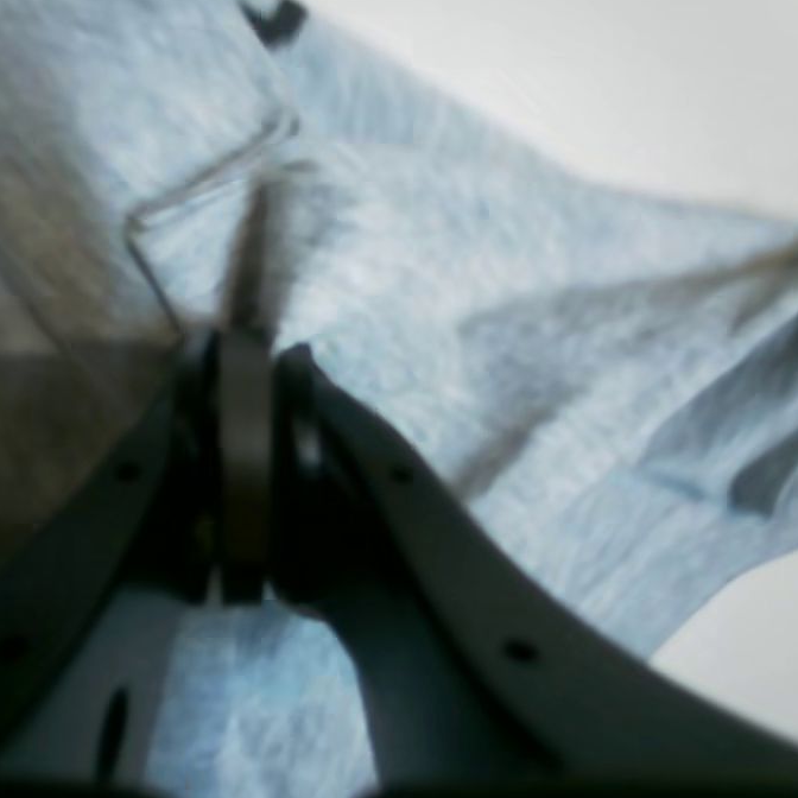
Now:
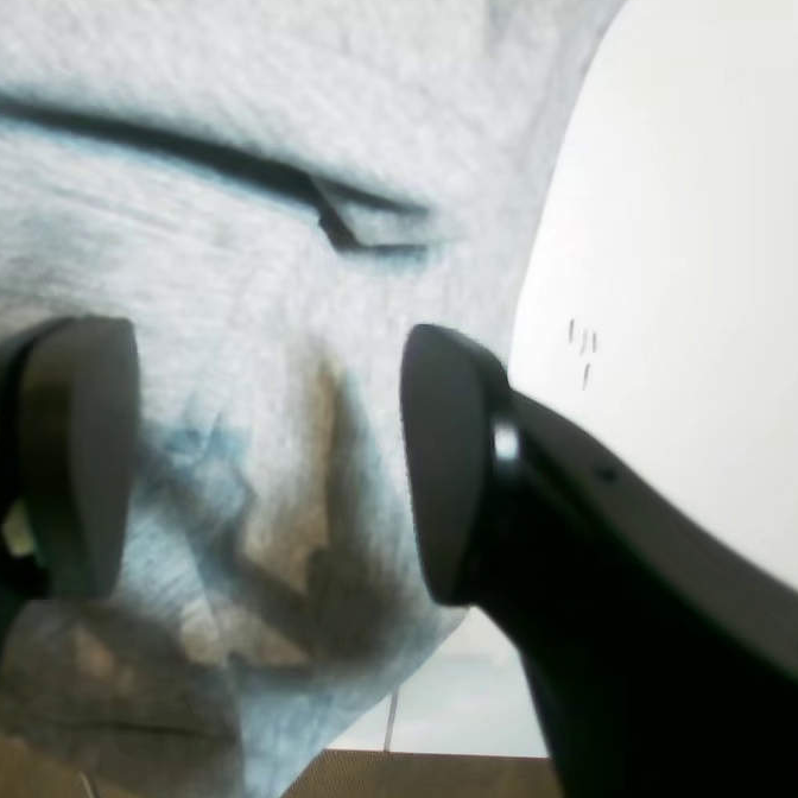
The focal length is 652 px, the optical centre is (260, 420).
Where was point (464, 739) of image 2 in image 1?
out of view
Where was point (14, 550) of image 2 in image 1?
on the gripper
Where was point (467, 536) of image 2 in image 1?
on the gripper
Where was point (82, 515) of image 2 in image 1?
on the gripper
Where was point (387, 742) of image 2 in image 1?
out of view
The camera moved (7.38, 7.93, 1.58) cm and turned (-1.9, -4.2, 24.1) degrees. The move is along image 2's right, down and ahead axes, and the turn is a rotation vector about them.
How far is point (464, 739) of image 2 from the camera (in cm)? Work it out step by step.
Match in image 1: out of view, so can't triangulate
Depth by eye ≈ 19.2 cm
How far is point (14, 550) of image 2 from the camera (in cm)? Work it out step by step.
Match in image 1: it moves with the camera, so can't triangulate
Depth by eye ≈ 9.0 cm
